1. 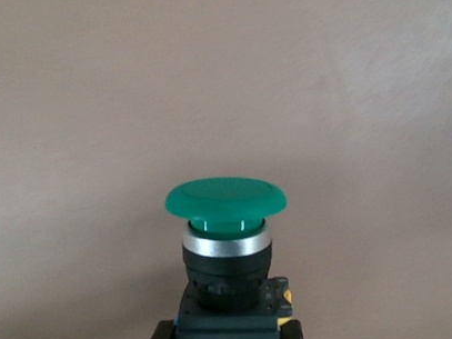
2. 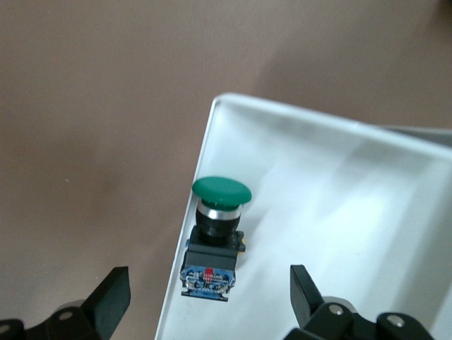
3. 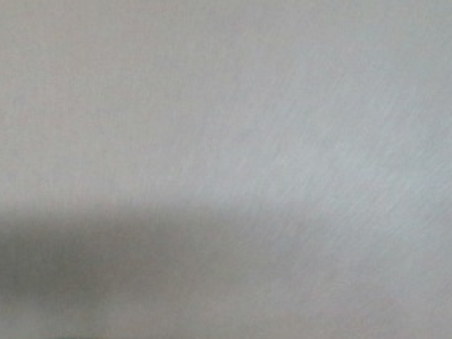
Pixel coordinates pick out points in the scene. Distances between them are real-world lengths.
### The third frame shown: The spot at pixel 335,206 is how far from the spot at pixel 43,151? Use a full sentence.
In the real scene, the spot at pixel 43,151 and the spot at pixel 335,206 are separated by 9.7 cm, point to point.

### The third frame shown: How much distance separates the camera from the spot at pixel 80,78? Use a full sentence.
The scene depth at the spot at pixel 80,78 is 20.4 cm.

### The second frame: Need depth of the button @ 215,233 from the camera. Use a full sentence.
The button @ 215,233 appears at a camera distance of 18.0 cm.

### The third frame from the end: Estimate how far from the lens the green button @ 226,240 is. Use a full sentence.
The camera sees the green button @ 226,240 at a depth of 13.2 cm.

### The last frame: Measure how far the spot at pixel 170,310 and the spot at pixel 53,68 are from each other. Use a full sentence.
In the real scene, the spot at pixel 170,310 and the spot at pixel 53,68 are separated by 8.9 cm, point to point.

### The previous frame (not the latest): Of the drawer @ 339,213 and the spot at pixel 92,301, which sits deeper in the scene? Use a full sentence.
Checking the drawer @ 339,213 against the spot at pixel 92,301, the farther from the camera turns out to be the drawer @ 339,213.

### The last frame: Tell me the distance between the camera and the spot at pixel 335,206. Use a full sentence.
From where the picture was taken, the spot at pixel 335,206 is about 20.3 cm away.

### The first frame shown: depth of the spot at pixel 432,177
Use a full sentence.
From the lens, the spot at pixel 432,177 is about 28.2 cm away.

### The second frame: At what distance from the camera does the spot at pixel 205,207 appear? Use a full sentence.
Relative to the camera, the spot at pixel 205,207 sits at a depth of 17.5 cm.

